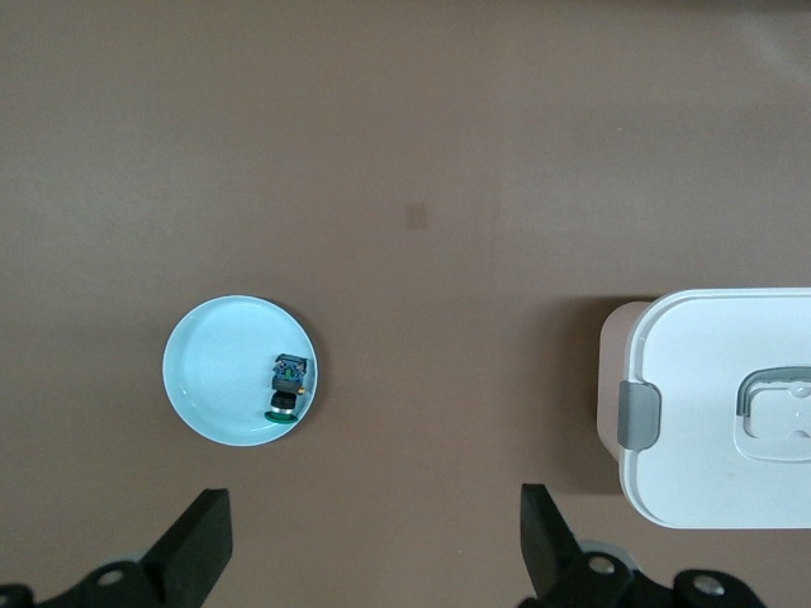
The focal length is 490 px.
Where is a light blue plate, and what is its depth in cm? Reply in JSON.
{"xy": [223, 347], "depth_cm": 59.8}
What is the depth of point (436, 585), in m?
0.64
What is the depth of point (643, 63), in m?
0.57
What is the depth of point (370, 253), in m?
0.59
